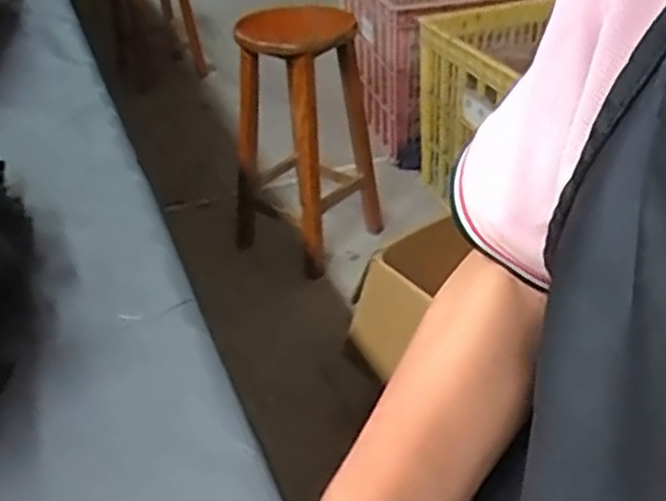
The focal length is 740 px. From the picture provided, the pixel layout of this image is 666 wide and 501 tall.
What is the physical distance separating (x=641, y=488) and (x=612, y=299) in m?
0.06

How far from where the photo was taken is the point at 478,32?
1933 mm

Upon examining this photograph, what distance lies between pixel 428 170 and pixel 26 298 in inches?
61.34

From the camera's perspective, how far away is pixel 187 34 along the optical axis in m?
2.33

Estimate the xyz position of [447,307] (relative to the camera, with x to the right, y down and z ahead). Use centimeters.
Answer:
(5.5, 2.7, 35.7)

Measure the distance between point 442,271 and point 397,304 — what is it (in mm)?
117

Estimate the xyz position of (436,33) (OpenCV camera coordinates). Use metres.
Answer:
(0.257, -0.540, 1.832)

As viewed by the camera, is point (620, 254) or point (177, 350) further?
point (177, 350)

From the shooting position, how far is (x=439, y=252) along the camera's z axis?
4.327 ft

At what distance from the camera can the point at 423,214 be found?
6.811 ft

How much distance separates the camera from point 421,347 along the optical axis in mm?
344

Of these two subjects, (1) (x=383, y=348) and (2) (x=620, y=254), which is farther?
(1) (x=383, y=348)

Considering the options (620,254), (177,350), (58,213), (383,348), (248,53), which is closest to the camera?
(620,254)

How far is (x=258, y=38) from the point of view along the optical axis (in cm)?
148.5

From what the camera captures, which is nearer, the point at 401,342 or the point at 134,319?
the point at 134,319

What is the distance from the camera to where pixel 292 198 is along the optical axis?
2163 millimetres

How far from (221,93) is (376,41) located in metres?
0.87

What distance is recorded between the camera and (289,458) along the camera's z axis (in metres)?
1.55

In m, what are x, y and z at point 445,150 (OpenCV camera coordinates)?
(0.302, -0.269, 1.985)

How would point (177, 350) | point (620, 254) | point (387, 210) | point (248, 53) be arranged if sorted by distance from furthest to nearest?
point (387, 210), point (248, 53), point (177, 350), point (620, 254)

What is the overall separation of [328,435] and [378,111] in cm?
99.5

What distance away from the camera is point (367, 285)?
4.082ft

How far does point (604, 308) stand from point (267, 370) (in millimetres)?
1422
